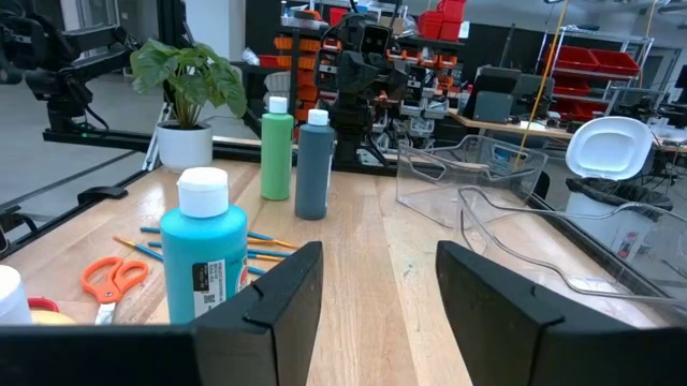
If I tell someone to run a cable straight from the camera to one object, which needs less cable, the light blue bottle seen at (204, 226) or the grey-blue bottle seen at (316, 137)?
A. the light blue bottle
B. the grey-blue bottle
A
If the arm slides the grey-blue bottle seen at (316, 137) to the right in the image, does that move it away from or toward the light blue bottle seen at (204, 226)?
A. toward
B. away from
B
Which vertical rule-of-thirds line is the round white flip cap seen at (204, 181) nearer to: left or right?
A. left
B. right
A
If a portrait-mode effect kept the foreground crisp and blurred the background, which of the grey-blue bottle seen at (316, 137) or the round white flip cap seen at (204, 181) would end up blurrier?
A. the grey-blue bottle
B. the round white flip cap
A
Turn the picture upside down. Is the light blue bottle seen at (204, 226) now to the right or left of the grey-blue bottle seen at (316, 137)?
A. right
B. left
A
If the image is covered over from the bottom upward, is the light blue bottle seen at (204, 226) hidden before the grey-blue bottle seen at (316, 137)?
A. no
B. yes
B
